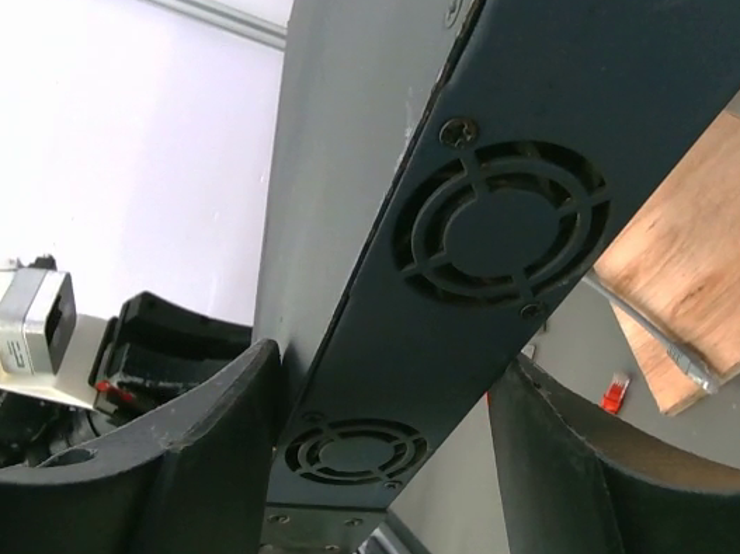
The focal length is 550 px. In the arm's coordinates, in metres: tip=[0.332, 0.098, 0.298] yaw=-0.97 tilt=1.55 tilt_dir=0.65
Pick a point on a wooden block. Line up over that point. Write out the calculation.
Wooden block: at (733, 255)
Going straight down, the gripper lands at: (387, 349)
Offset right in the image ≈ -0.034 m, ignoring height (the point only appears right of the landing spot because of the viewpoint)
Offset up in the image ≈ 0.153 m
Image right, in the arm's axes = (cos(yaw), sin(yaw)) = (cos(-0.97), sin(-0.97)) = (0.565, -0.825)
Image up, in the arm's axes = (-sin(yaw), cos(yaw)) = (0.825, 0.565)
Move = offset right * image right + offset up * image up = -0.034 * (0.565, -0.825) + 0.153 * (0.825, 0.565) = (0.107, 0.114) m
New position = tip + move = (0.332, 0.098) + (0.107, 0.114) = (0.439, 0.212) m
Distance to move = sqrt(0.107^2 + 0.114^2) = 0.156 m
Lined up to begin with (within 0.02 m)? 0.156 >= 0.02, so no
